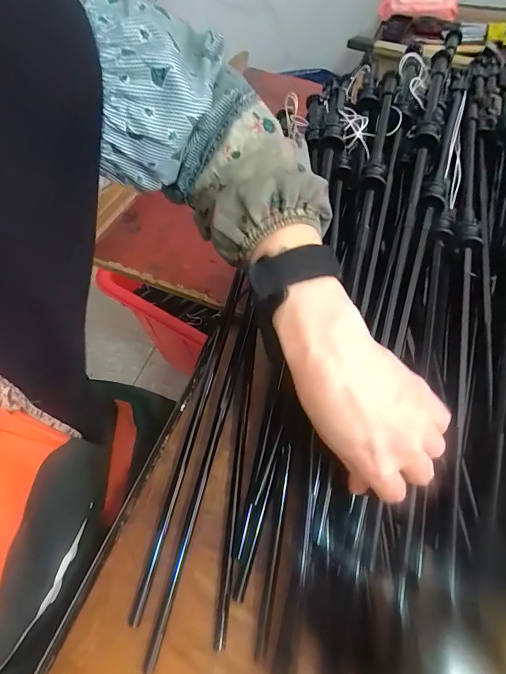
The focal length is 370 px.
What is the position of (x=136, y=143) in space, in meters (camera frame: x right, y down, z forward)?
(-0.068, -0.113, 0.216)

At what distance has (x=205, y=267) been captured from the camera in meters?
0.450

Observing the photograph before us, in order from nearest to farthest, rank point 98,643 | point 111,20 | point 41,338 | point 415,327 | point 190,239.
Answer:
point 111,20 < point 41,338 < point 98,643 < point 415,327 < point 190,239

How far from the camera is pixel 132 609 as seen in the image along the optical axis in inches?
11.49

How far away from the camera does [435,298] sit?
378 mm

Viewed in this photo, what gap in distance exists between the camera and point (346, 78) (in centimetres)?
48.6

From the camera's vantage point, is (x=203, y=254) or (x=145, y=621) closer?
(x=145, y=621)

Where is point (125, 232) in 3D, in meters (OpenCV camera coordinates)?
(-0.148, -0.122, 0.435)

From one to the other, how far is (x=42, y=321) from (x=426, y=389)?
0.246 meters

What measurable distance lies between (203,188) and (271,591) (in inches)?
11.97

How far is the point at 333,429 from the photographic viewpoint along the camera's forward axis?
8.95 inches

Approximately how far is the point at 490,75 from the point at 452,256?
345 mm

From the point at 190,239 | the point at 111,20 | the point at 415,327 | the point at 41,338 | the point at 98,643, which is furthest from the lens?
the point at 190,239

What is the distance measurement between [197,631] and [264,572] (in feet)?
0.199

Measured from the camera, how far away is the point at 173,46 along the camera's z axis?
0.201m

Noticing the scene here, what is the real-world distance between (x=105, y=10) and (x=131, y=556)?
0.371m

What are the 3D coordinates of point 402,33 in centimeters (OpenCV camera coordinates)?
(34.6, -70.5, 82.8)

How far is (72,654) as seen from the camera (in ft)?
0.919

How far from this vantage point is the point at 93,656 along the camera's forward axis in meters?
0.279

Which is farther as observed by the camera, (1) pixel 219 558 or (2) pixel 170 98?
(1) pixel 219 558

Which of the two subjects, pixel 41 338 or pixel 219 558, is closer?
pixel 41 338

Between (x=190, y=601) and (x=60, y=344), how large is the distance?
0.216 m

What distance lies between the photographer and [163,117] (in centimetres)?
21.0
